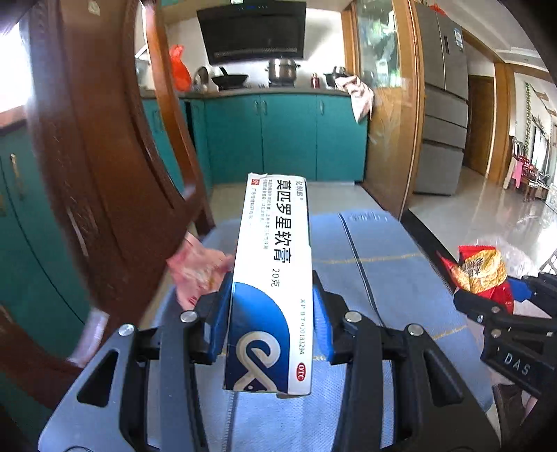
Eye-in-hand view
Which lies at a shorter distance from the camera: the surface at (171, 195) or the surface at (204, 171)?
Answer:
The surface at (171, 195)
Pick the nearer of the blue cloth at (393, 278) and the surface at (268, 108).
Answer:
The blue cloth at (393, 278)
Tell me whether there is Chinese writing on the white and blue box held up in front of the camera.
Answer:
Yes, there is.
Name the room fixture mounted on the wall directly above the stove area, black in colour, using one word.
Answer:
Hood
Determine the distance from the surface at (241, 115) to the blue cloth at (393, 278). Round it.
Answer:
1.5 metres
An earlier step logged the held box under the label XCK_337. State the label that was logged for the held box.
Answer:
XCK_337
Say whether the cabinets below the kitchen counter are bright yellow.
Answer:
No, the cabinets below the counter are teal green.
